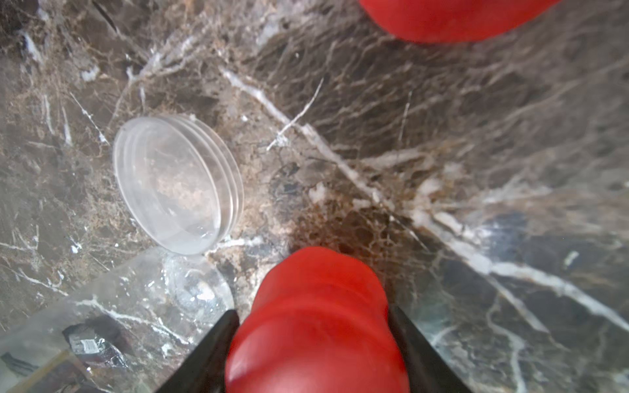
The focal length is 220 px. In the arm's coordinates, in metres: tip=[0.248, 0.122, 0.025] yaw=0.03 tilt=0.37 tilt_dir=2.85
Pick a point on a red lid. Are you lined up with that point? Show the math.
Red lid: pixel (316, 323)
Spot straight below the gripper: (327, 290)
Error right in the picture ≈ 0.008 m (measured in the arm's xy plane; from this camera angle, the point appears left of the landing spot)
Error up in the picture ≈ 0.024 m (measured in the arm's xy plane; from this camera angle, the point appears below the landing spot)
Picture right, in the arm's axes = (cos(yaw), sin(yaw)) = (cos(0.03), sin(0.03)) = (1.000, 0.030)
Picture up, in the arm's axes = (-sin(yaw), cos(yaw)) = (-0.030, 1.000)
Move = error right * picture right + error up * picture up = 0.008 * (1.000, 0.030) + 0.024 * (-0.030, 1.000) = (0.007, 0.024) m
Target = tip + move = (0.248, 0.122) + (0.007, 0.024) = (0.255, 0.146) m
Distance to move = sqrt(0.007^2 + 0.024^2) = 0.025 m
Lined up (within 0.02 m)? 0.025 >= 0.02, so no
